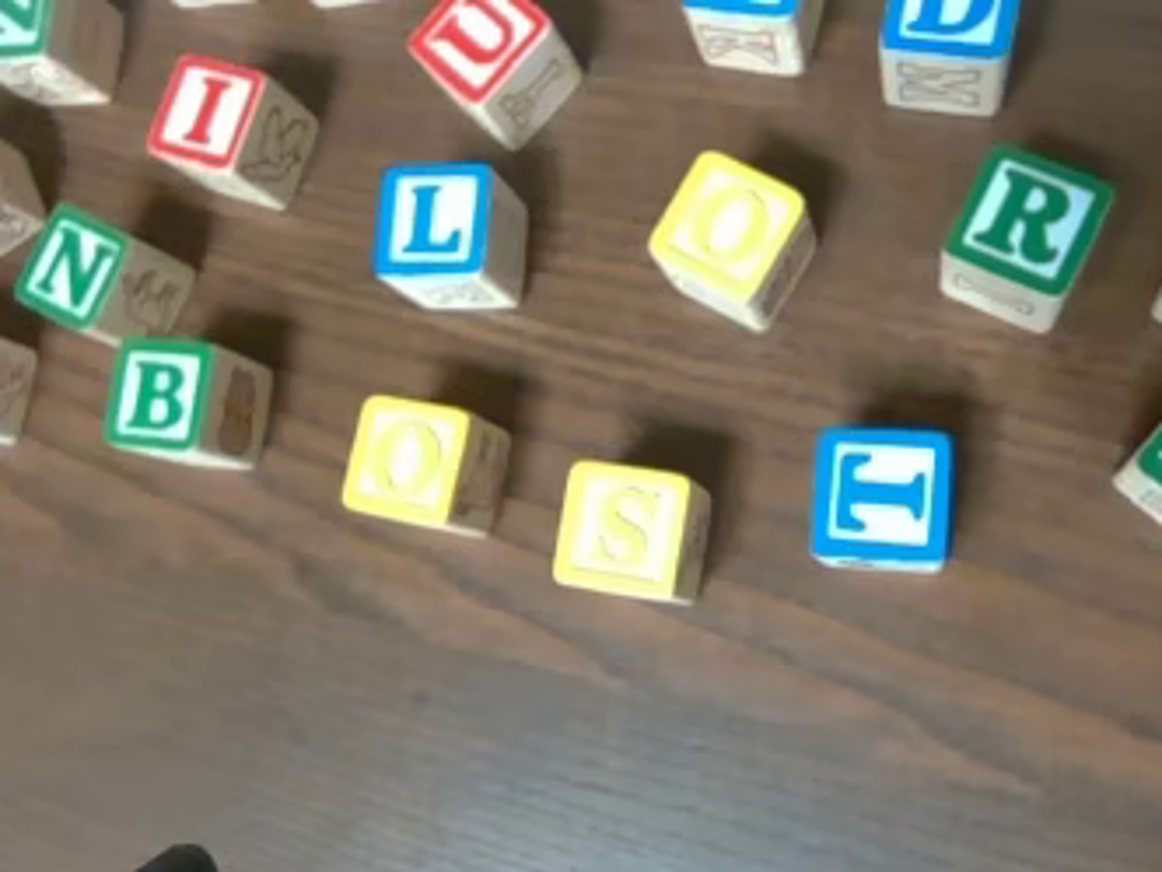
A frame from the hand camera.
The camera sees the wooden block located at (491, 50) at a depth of 0.297 m.
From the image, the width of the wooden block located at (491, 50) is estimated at 0.040 m.
